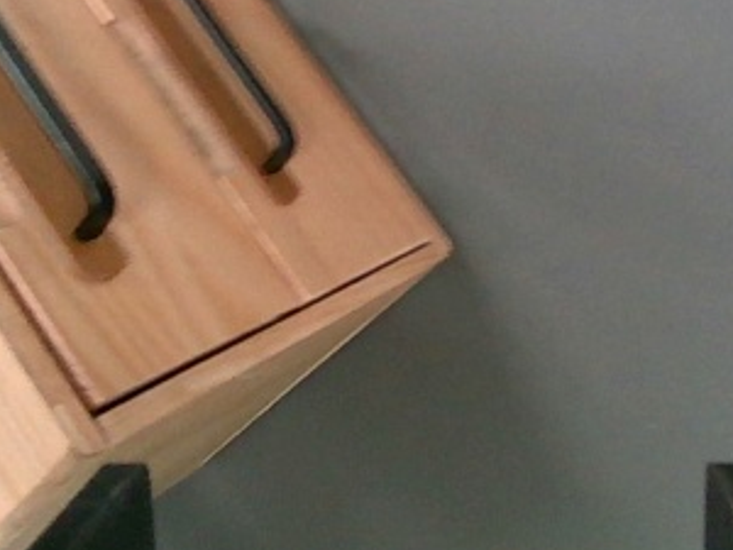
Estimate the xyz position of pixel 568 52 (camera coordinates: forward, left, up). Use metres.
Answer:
(0.600, -0.132, 0.146)

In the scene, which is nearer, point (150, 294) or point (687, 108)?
point (150, 294)

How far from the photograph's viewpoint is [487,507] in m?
0.745

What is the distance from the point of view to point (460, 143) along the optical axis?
663 millimetres

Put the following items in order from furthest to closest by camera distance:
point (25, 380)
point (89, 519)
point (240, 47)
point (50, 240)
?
point (240, 47) > point (50, 240) > point (25, 380) > point (89, 519)

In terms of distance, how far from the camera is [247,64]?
1.956 ft

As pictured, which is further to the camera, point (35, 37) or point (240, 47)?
point (240, 47)

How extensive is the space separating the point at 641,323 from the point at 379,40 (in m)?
0.273

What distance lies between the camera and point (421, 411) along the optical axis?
75.2cm

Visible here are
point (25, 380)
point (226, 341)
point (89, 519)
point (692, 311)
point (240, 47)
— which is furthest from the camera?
point (240, 47)

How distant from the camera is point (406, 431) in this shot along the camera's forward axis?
76.5 centimetres

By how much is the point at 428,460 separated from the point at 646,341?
216 mm

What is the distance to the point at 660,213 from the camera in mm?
598

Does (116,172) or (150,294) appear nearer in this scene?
(150,294)

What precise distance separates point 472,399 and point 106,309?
0.341m

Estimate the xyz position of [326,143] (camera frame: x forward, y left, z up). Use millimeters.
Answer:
(659, 27, 92)

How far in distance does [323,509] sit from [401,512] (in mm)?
81

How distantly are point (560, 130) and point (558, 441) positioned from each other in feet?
0.751

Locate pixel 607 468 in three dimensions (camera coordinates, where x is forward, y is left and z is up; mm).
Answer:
(677, -172, -137)

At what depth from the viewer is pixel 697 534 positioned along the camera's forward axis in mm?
654

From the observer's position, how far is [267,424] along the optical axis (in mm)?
847

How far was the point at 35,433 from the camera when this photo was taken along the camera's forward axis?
42.0 centimetres

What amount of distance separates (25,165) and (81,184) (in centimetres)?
3.0
